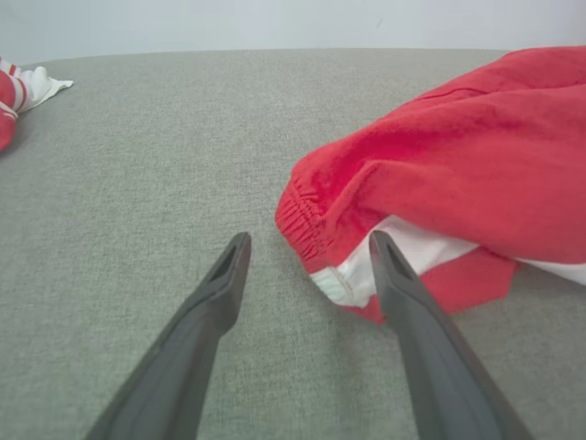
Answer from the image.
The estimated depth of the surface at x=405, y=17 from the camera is five hundred thirty-two millimetres.
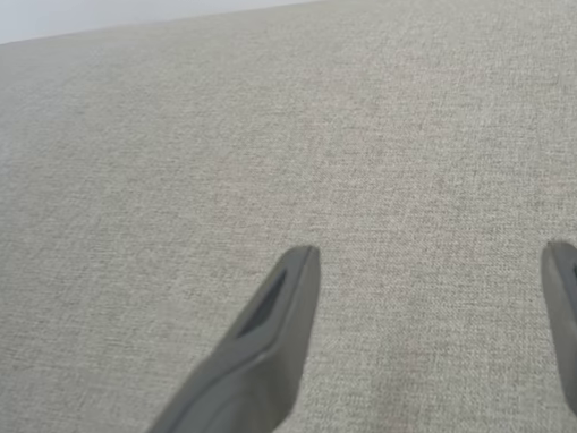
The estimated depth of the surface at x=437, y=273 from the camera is one hundred seventy-two millimetres.
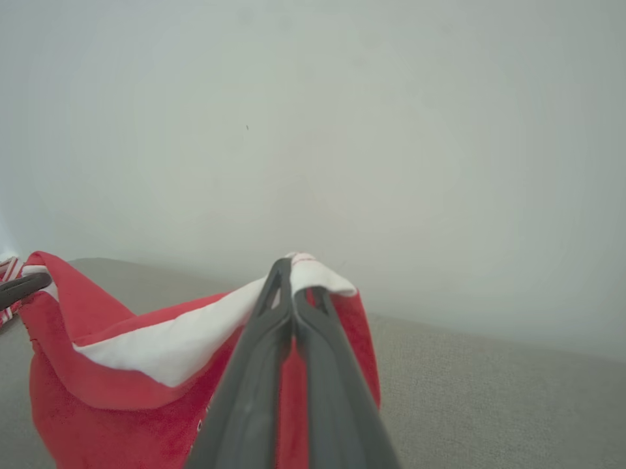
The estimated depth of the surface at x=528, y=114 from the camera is four hundred forty-two millimetres.
